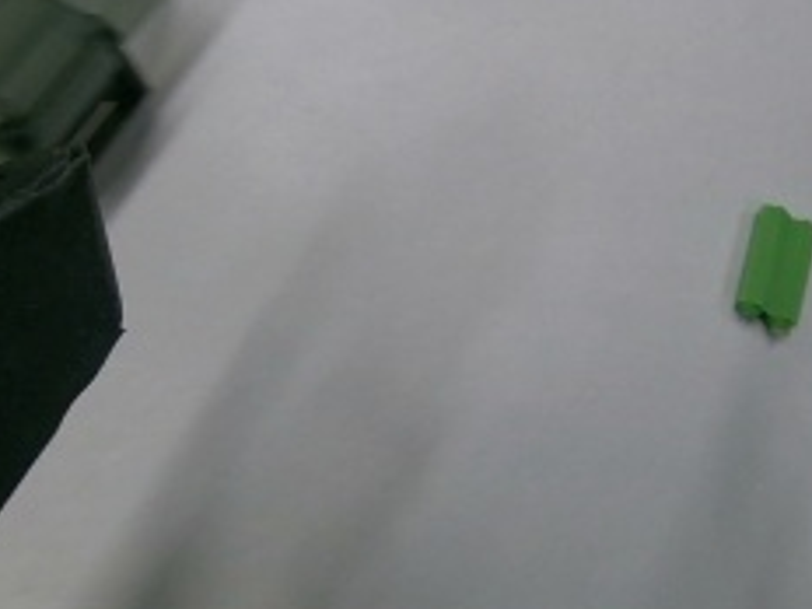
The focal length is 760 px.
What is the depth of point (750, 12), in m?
0.187
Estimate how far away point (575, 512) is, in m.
0.146
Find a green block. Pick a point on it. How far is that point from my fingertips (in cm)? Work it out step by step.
Where the fingertips would meet: pixel (478, 208), depth ≈ 10.8 cm
Green block: pixel (782, 239), depth ≈ 16.3 cm
Ahead = object depth − fingertip depth = 16.3 − 10.8 = 5.5 cm
Right of the fingertips ≈ 6.8 cm
Down from the fingertips ≈ 0.4 cm
Distance = √(ahead² + right² + down²) = √(5.5² + 6.8² + 0.4²) = 8.8 cm
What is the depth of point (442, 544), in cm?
14.1
